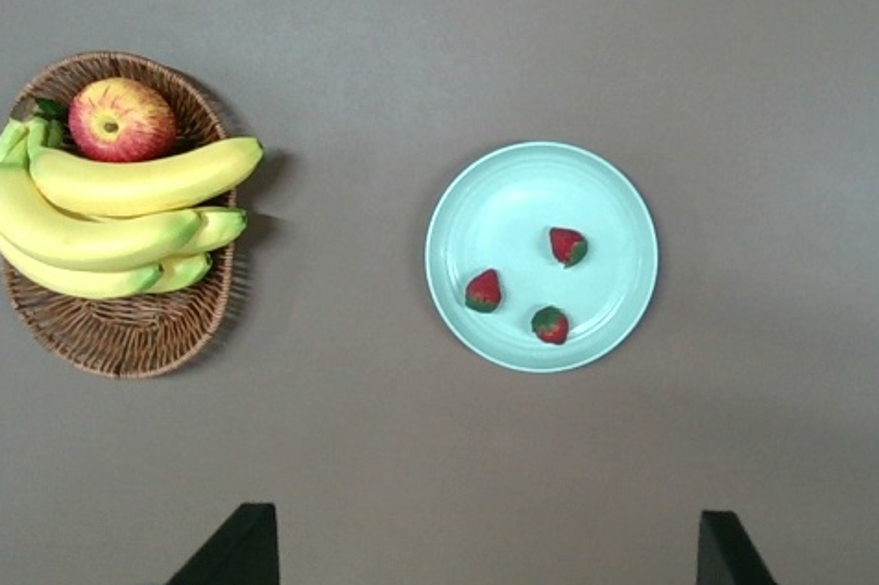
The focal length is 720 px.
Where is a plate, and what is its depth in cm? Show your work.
Position in the image: (525, 189)
Endpoints: (425, 257), (656, 257)
Size in pixels = 656 − 425 = 231 px
Real size ≈ 19.9 cm
Distance = focal length × real size ÷ size in pixels = 720 × 19.9 ÷ 231 = 62.0 cm
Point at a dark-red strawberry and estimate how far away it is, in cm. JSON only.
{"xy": [571, 246], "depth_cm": 60.5}
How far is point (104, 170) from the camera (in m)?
0.549
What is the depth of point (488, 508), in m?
0.676
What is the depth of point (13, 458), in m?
0.680
